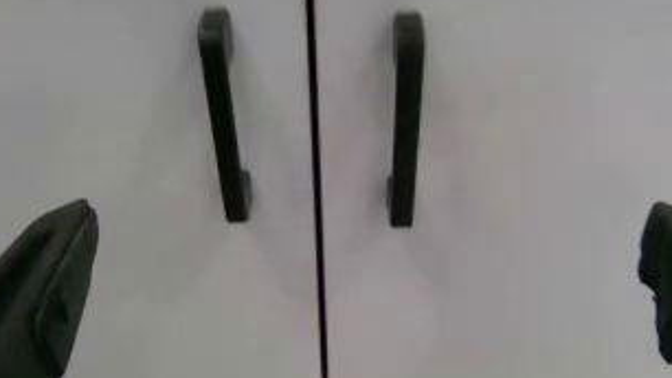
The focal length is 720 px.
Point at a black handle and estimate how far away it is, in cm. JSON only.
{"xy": [218, 31], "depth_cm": 26.8}
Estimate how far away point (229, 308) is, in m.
0.384
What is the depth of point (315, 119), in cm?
31.1
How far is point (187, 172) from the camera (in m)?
0.330
